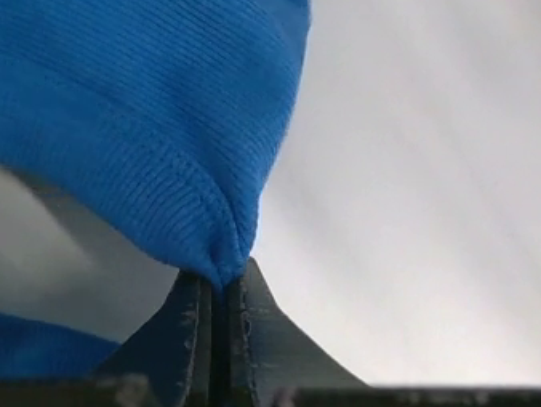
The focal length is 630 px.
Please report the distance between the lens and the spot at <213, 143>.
around 5.6in
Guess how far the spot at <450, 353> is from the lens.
around 8.4in
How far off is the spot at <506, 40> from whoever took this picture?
around 8.6in
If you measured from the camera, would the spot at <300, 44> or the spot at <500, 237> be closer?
the spot at <300, 44>
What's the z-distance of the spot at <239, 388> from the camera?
around 3.0in
